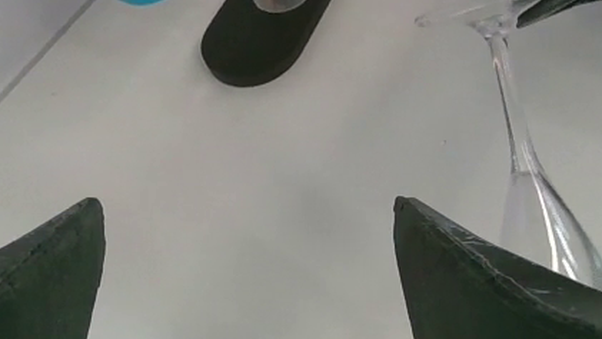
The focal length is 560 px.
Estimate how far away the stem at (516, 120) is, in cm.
27.6
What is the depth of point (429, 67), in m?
0.554
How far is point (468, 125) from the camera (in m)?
0.508
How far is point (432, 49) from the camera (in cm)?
56.4
